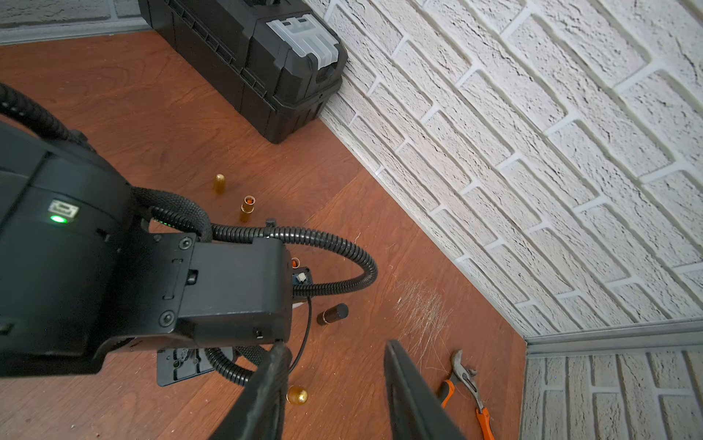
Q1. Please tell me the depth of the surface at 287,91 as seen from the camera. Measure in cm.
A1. I'd say 43.3 centimeters.

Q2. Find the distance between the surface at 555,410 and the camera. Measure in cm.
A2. That's 52.7 centimeters.

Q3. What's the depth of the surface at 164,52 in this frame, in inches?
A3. Somewhere near 20.3 inches.

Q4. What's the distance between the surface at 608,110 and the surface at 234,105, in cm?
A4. About 65.3 centimeters.

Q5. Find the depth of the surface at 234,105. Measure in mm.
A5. Its depth is about 525 millimeters.

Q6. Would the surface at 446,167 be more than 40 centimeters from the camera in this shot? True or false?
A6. True.

